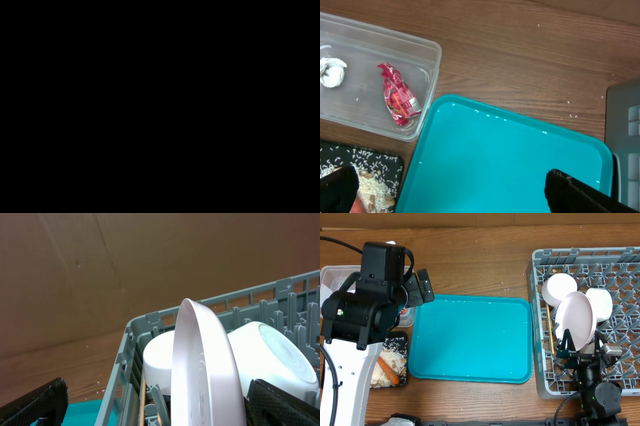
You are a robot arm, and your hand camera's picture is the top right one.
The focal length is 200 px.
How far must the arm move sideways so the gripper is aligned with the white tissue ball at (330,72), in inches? It's 10.0 in to the left.
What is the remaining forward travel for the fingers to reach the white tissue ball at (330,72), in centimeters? 32.9 cm.
